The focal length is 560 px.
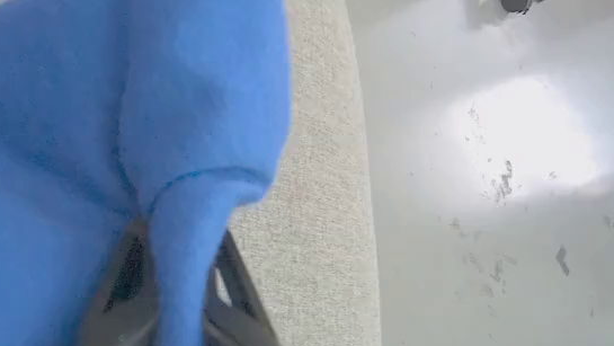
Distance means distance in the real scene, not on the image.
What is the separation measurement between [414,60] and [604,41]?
0.821m

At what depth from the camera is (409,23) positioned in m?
1.078

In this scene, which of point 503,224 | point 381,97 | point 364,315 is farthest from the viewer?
point 503,224

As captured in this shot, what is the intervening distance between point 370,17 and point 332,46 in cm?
71.5

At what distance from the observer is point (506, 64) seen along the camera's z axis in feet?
4.166

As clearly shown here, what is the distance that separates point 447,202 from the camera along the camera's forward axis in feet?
3.314

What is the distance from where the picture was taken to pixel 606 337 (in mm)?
1245

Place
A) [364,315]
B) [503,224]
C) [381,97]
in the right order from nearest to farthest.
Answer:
[364,315] → [381,97] → [503,224]

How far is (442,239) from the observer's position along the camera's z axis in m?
0.976

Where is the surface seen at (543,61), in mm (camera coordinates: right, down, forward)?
(500, -243, 1383)

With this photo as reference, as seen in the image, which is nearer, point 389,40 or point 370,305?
point 370,305

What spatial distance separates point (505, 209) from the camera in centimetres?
112.2

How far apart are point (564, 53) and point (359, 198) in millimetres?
1321

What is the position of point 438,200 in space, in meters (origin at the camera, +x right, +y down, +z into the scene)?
(0.207, 0.045, 0.995)

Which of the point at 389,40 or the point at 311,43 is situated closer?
the point at 311,43

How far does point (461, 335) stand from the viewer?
94.5cm

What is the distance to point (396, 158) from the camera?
951 millimetres

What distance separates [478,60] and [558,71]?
1.024 feet

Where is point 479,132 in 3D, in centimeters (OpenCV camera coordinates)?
(30.3, -7.3, 113.3)

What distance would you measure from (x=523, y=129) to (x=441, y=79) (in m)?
0.248

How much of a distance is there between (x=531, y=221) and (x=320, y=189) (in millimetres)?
973

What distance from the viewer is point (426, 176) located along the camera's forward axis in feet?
3.249
